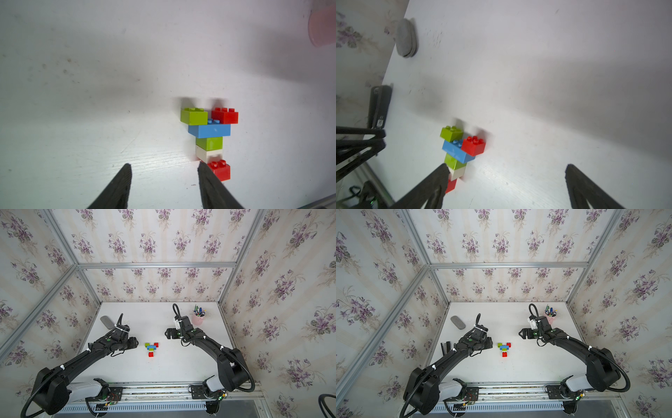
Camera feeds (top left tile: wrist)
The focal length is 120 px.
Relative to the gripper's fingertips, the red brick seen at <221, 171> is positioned eight centimetres to the right, eight centimetres down and five centimetres forward.
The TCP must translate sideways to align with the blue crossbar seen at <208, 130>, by six centimetres to the right.
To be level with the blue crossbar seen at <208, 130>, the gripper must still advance eight centimetres.
